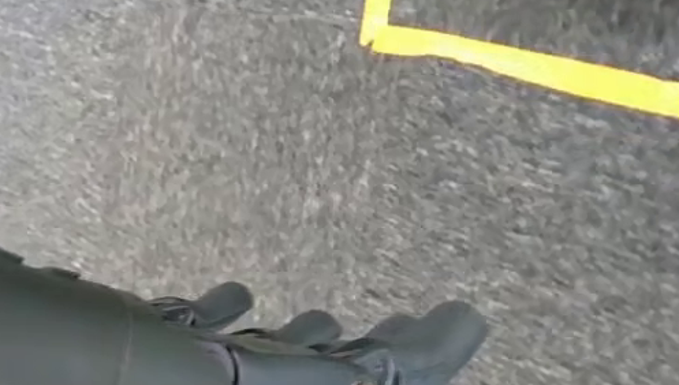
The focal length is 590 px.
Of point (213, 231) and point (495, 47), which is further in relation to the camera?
point (213, 231)

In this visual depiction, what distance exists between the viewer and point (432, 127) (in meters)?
0.47

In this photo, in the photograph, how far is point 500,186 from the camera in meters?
0.45

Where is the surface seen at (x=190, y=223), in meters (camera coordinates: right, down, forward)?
(-0.161, 0.033, 0.626)

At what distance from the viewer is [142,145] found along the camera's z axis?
0.66 meters

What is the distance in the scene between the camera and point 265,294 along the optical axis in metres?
0.58

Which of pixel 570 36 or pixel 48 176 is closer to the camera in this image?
pixel 570 36

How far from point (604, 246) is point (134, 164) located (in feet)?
1.62

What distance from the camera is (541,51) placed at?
42.3cm

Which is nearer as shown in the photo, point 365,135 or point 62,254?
point 365,135

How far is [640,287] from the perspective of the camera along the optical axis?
0.40 metres

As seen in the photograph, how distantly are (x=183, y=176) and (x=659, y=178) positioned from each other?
44.1 centimetres

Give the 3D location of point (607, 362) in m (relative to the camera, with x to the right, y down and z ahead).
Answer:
(0.182, 0.116, 0.418)

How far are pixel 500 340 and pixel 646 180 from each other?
0.510 ft

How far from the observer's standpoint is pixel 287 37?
21.26 inches

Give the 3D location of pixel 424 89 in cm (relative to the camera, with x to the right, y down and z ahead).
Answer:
(6.7, -8.3, 47.3)

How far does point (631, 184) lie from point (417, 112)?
0.16 m

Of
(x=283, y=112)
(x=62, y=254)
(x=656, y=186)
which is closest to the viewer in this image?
(x=656, y=186)

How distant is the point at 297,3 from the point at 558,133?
25.7 centimetres

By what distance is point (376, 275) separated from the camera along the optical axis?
1.672 ft

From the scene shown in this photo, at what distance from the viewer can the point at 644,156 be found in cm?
39.5

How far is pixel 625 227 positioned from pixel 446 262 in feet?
0.43

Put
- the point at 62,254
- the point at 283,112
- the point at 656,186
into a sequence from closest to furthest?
the point at 656,186 < the point at 283,112 < the point at 62,254
